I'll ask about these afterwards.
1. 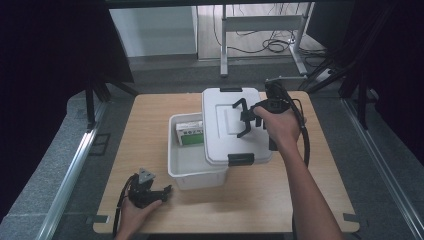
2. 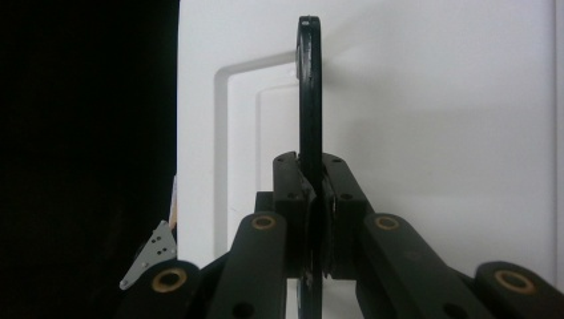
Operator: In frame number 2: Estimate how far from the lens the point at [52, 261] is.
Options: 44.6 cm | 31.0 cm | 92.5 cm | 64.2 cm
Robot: 92.5 cm
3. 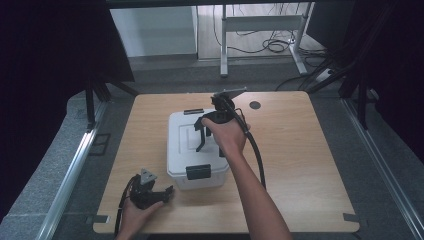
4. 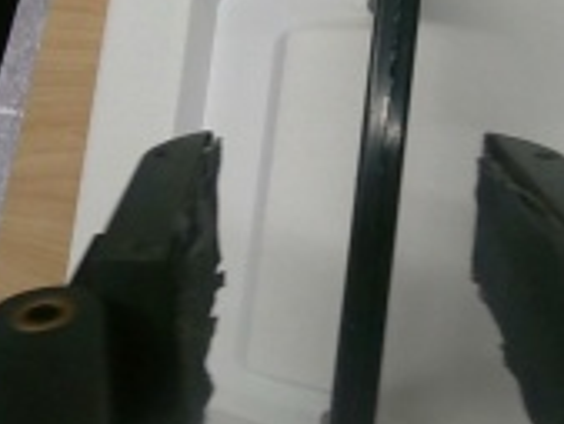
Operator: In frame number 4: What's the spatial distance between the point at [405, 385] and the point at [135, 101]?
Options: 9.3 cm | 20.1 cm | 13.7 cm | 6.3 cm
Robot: 20.1 cm
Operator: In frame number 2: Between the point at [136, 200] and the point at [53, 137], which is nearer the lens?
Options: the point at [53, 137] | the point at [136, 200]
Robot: the point at [53, 137]
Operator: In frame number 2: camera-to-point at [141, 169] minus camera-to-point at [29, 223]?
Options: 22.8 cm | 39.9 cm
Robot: 22.8 cm
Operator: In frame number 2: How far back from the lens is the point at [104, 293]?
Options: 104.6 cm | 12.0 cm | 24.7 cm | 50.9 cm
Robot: 104.6 cm
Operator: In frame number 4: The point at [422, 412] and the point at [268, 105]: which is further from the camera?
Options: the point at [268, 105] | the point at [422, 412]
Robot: the point at [268, 105]
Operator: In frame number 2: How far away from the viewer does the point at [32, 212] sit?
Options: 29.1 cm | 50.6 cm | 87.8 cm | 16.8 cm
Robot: 87.8 cm
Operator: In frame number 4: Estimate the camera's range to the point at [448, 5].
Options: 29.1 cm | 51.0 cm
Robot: 29.1 cm
